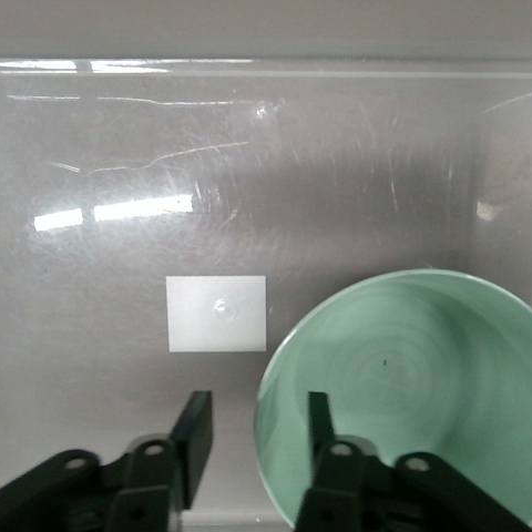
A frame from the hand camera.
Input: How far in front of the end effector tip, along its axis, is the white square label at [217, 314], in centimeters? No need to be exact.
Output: 4 centimeters along the approach axis.
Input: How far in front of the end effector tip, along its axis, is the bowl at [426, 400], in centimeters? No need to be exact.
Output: 4 centimeters along the approach axis.
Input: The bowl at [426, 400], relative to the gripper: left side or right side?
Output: Should be right.
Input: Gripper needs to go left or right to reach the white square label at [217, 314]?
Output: Confirmed: left.
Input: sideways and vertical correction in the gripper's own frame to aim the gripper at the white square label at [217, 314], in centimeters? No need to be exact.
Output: Move the gripper 2 centimeters left and 4 centimeters up.
